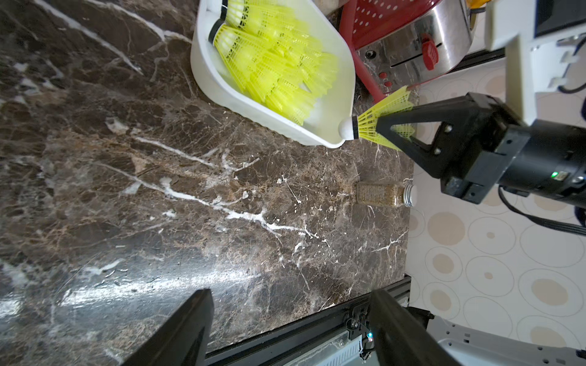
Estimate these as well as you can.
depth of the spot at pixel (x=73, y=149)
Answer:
Around 173 mm.
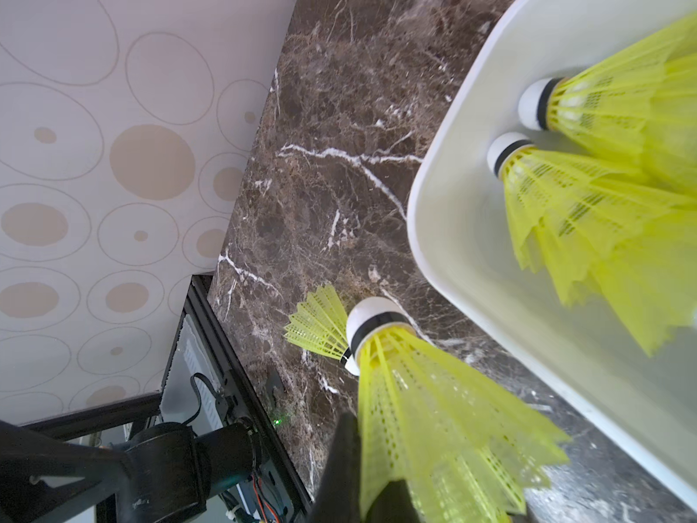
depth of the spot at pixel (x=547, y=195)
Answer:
Around 144 mm.
